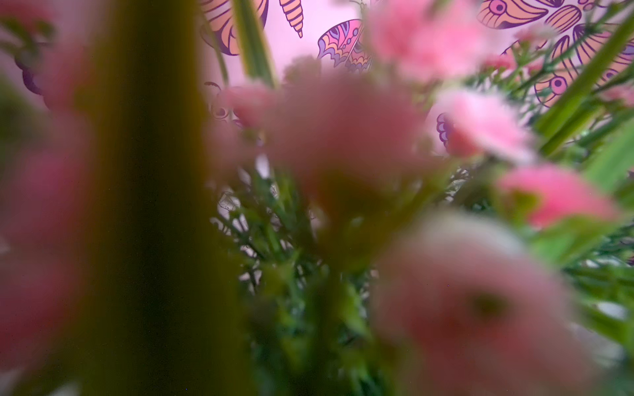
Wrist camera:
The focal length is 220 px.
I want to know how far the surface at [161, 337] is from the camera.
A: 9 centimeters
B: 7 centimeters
B
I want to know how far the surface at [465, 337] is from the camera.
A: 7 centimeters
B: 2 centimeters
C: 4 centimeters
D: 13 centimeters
A
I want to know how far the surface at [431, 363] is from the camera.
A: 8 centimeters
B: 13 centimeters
A
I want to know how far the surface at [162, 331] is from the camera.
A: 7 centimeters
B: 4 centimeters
A
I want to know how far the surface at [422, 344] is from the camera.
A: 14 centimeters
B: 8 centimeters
B
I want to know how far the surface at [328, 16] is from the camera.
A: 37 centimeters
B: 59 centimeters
A
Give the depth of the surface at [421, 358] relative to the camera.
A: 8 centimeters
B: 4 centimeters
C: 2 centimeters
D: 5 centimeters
A
